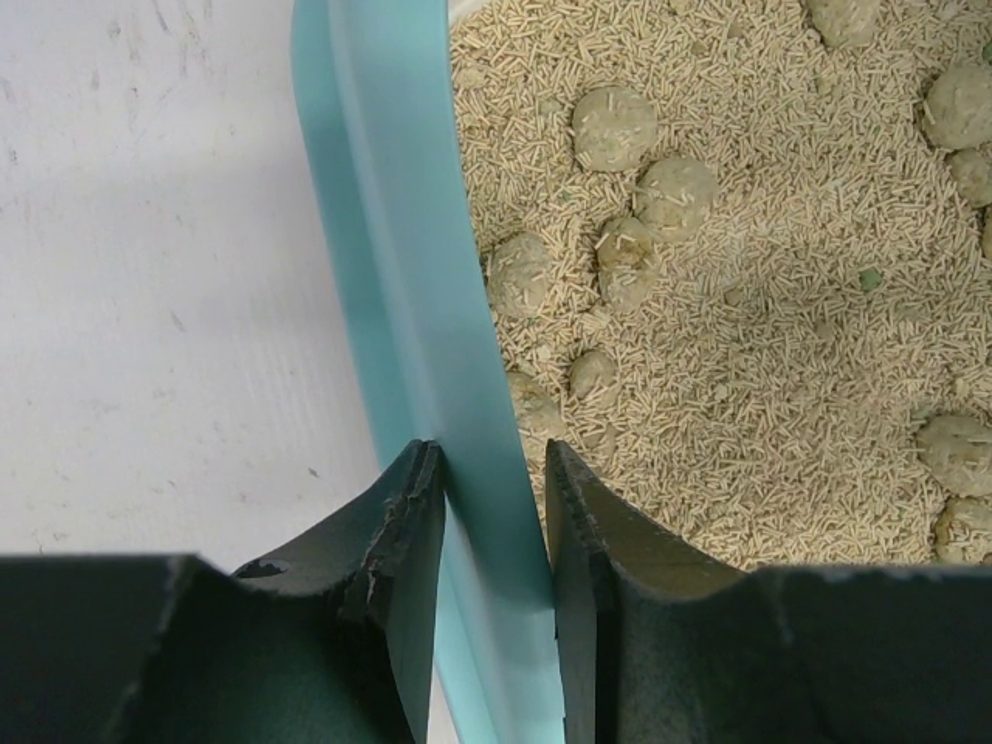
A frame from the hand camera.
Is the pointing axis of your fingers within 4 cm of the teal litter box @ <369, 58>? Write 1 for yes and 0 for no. 0
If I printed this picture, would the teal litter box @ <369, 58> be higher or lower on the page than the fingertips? higher
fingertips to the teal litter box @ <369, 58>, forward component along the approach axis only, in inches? 1.5 in
